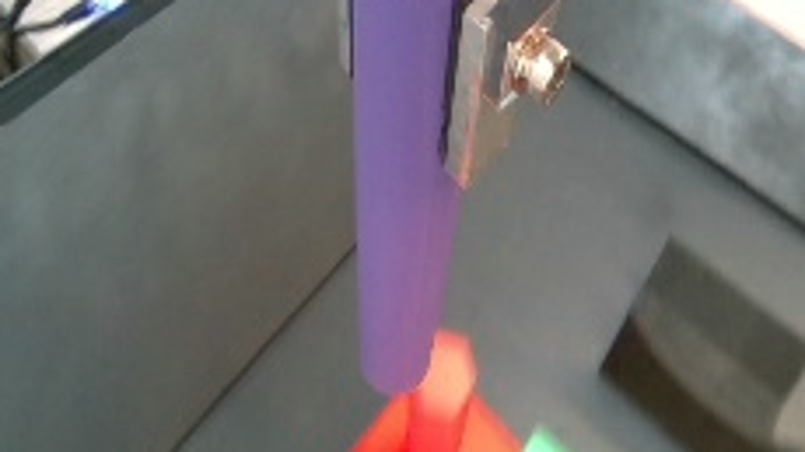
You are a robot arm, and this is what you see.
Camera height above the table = 41.6 cm.
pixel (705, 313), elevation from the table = 1.7 cm.
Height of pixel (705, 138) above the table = 1.7 cm.
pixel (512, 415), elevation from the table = 0.0 cm.
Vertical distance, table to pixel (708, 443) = 2.9 cm.
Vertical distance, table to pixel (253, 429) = 0.0 cm.
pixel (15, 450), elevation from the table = 6.0 cm.
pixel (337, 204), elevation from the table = 2.9 cm.
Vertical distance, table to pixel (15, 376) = 8.2 cm.
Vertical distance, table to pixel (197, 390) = 1.5 cm.
